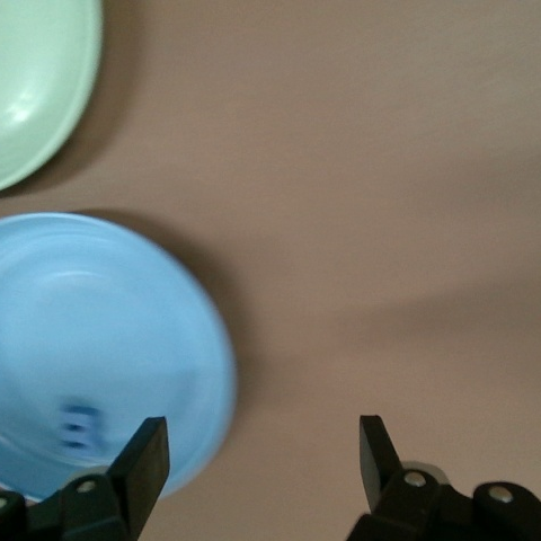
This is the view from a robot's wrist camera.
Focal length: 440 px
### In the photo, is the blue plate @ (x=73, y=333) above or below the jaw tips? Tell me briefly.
The blue plate @ (x=73, y=333) appears above the jaw tips in the photo.

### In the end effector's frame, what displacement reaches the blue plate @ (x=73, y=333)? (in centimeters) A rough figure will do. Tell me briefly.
The fingertips need to go 13 centimeters left, 1 centimeter up and 12 centimeters forward.

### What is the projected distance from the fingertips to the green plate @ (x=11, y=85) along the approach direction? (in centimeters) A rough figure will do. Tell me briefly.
10 centimeters in the pointing direction.

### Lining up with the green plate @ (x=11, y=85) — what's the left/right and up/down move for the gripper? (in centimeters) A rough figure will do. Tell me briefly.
The offset is 15 centimeters left and 16 centimeters up.

